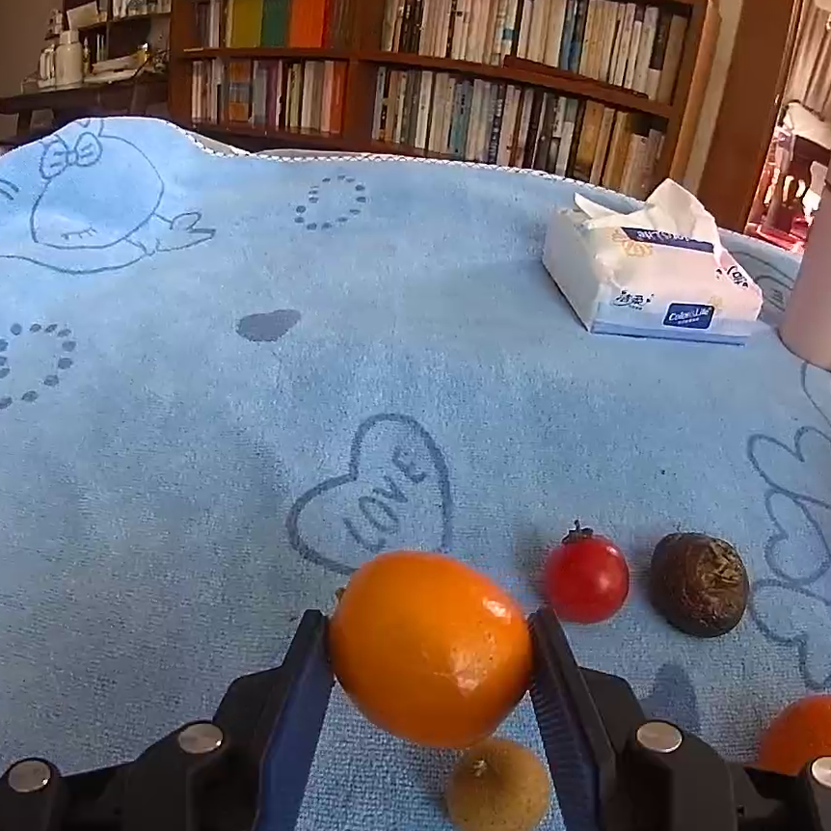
When pixel columns are numbered from the left, which object has the smaller column index, the large orange at <426, 644> or the dark brown fruit at <700, 587>?
A) the dark brown fruit B) the large orange
B) the large orange
If this picture were rotated 180 degrees, would the large orange at <426, 644> end up to the right or left of the cherry tomato at <587, 570>?
A) right B) left
A) right
For a time-of-flight sensor at the lens, would the large orange at <426, 644> or the dark brown fruit at <700, 587> return its echo earlier? Pick the dark brown fruit at <700, 587> or the large orange at <426, 644>.
A) the dark brown fruit B) the large orange
B) the large orange
Does the dark brown fruit at <700, 587> fail to be nearer the camera than the large orange at <426, 644>?
A) no B) yes
B) yes
